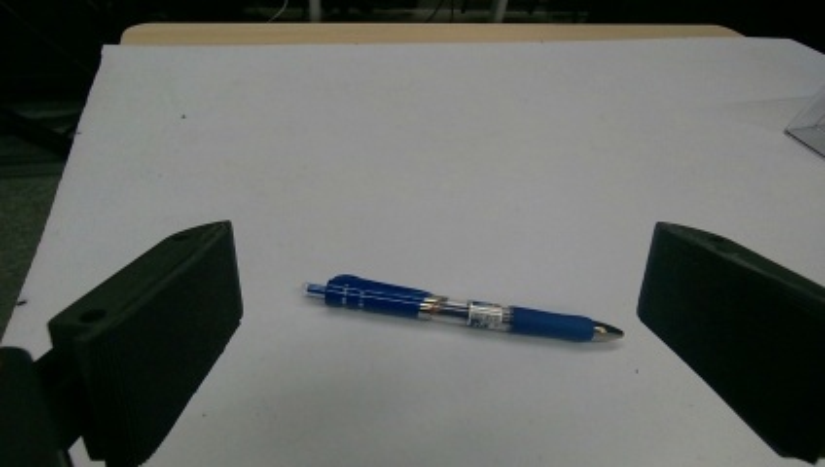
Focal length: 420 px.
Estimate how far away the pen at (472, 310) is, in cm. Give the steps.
Actual size ≈ 15.3 cm
Endpoints: (306, 285), (622, 333)
Size in the image = √((622 - 306)² + (333 - 285)²) = 320 px
Depth = focal length · actual size / size in the image = 420 · 15.3 / 320 = 20.1 cm
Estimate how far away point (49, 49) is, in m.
1.089
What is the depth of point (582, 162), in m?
0.307
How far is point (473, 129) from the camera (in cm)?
31.8
